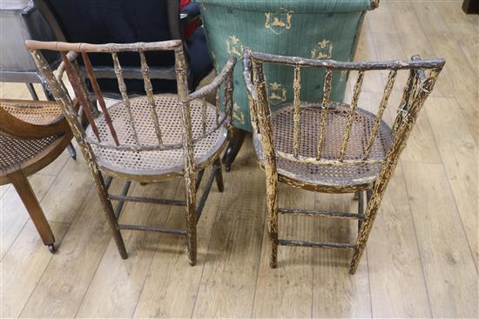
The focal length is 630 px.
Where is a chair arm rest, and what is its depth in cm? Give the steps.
Location: (216, 80)
Opposite edges: (189, 100), (235, 62)
Span in the image = sqrt((235 - 189)^2 + (100 - 62)^2) = 60 px
True span: about 18.0 cm
Distance = focal length * true span / span in the image = 630 * 18.0 / 60 = 189.0 cm
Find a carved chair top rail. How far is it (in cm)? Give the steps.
Location: (349, 65)
Opposite edges: (246, 53), (441, 65)
Span in the image = sqrt((441 - 246)^2 + (65 - 53)^2) = 195 px
True span: about 51.0 cm
Distance = focal length * true span / span in the image = 630 * 51.0 / 195 = 164.8 cm
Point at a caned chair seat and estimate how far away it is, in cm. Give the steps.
Location: (151, 139)
Opposite edges: (91, 146), (226, 129)
Span in the image = sqrt((226 - 91)^2 + (146 - 129)^2) = 136 px
True span: about 45.6 cm
Distance = focal length * true span / span in the image = 630 * 45.6 / 136 = 211.2 cm
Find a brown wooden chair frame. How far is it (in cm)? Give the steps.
Location: (387, 162)
Opposite edges: (271, 265), (382, 62)
Span in the image = sqrt((382 - 271)^2 + (265 - 62)^2) = 231 px
True span: about 67.2 cm
Distance = focal length * true span / span in the image = 630 * 67.2 / 231 = 183.3 cm
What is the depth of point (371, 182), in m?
1.961
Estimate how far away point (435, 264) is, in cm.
230.8
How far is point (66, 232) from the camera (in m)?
2.475
